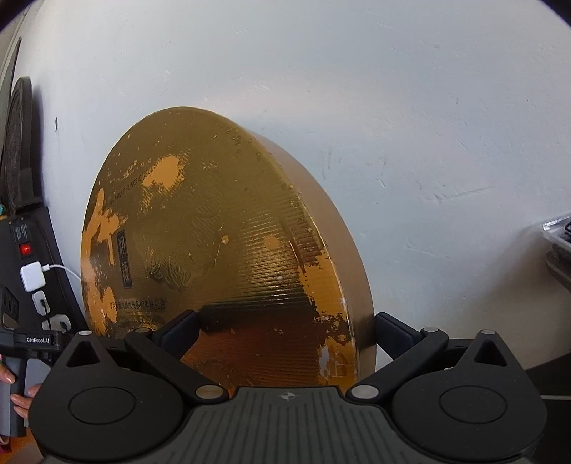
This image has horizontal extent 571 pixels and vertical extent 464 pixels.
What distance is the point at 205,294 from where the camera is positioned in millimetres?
130

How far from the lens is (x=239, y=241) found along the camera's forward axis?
0.410ft

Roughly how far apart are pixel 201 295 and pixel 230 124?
9.3cm

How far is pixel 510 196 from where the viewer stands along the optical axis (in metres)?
0.14

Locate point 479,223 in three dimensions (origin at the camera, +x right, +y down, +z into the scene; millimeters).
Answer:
(141, -19, 158)

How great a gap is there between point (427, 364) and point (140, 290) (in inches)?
7.55

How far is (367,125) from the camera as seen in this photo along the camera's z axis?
168 millimetres

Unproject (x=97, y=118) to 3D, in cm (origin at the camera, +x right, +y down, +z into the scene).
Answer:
(-26.6, -18.2, 26.0)

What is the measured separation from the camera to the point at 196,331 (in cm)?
12.6

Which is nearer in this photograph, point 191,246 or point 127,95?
point 191,246

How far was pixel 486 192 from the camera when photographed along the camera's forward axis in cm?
14.9

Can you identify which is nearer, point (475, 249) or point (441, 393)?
point (441, 393)

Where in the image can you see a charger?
(33, 277)

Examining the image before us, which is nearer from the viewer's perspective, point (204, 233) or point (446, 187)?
point (204, 233)

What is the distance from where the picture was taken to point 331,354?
0.321 feet

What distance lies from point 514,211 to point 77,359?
0.26m

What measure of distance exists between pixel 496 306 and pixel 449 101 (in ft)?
0.54

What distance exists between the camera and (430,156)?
159 millimetres
